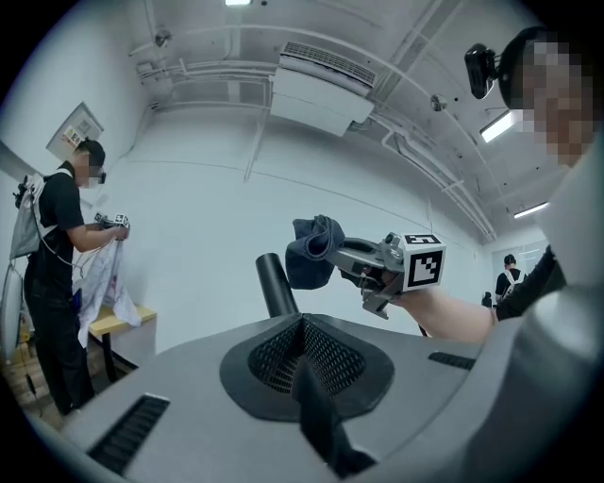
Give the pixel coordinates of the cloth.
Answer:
(311, 249)

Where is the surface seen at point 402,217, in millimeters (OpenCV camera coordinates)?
(1330, -336, 1615)

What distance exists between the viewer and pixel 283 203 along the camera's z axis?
49.91 inches

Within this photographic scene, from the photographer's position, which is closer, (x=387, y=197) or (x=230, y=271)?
(x=230, y=271)

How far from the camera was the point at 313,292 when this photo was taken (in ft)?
3.71

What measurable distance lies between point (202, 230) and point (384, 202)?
1.98m

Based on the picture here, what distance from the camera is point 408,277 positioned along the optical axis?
0.17m

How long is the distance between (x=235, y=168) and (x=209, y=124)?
0.87m

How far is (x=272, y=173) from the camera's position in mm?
1309

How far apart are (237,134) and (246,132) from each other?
11.0 centimetres

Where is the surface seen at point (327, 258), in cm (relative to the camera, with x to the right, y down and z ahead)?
(4.3, 2.4, 22.9)

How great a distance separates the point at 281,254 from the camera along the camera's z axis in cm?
116.9

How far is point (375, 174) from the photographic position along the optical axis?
1.65 m

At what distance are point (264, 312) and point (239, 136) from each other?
5.952 ft

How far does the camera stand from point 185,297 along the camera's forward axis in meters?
0.92

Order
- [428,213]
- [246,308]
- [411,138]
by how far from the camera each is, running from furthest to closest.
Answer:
1. [428,213]
2. [411,138]
3. [246,308]

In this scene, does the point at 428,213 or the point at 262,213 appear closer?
the point at 262,213

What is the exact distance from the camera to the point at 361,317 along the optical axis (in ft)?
3.86
